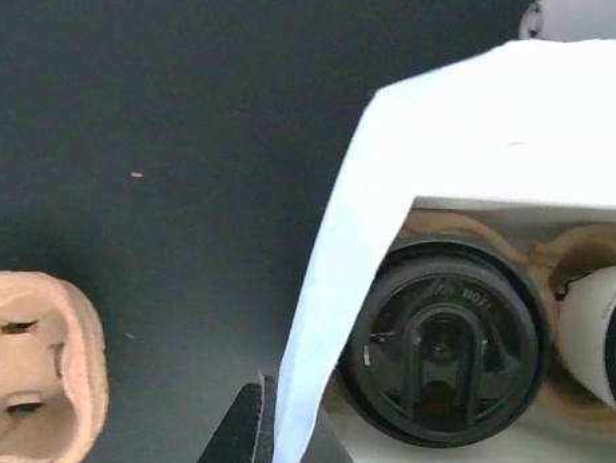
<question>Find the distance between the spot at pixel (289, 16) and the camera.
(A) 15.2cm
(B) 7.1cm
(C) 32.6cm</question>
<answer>C</answer>
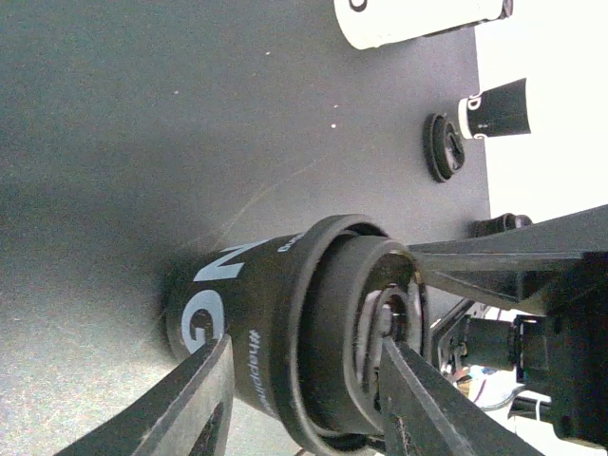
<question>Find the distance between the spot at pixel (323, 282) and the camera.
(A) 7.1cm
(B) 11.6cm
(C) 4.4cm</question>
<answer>B</answer>
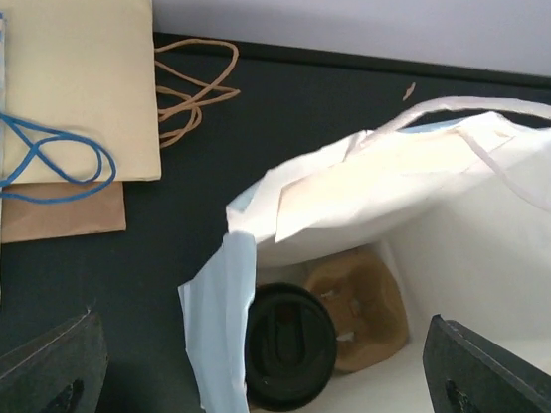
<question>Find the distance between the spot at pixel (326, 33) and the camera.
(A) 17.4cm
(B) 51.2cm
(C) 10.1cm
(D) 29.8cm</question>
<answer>B</answer>
